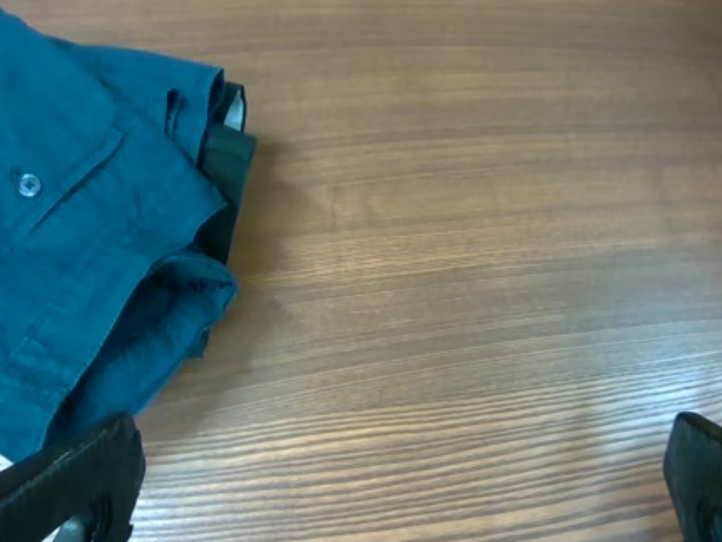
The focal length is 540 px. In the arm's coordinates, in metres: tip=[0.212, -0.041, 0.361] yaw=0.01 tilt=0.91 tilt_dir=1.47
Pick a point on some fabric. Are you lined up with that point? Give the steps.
Fabric: at (52, 293)
Where the gripper would land if it went straight down: (334, 490)
Error right in the image: about -0.190 m
Error up in the image: about 0.108 m
Image right, in the arm's axes = (cos(yaw), sin(yaw)) = (cos(0.01), sin(0.01)) = (1.000, 0.010)
Image up, in the arm's axes = (-sin(yaw), cos(yaw)) = (-0.010, 1.000)
Move = error right * image right + error up * image up = -0.190 * (1.000, 0.010) + 0.108 * (-0.010, 1.000) = (-0.191, 0.106) m
New position = tip + move = (0.212, -0.041) + (-0.191, 0.106) = (0.021, 0.065) m
Length of the move = sqrt((-0.191)^2 + 0.106^2) = 0.218 m
Lined up (within 0.02 m)? 0.218 >= 0.02, so no
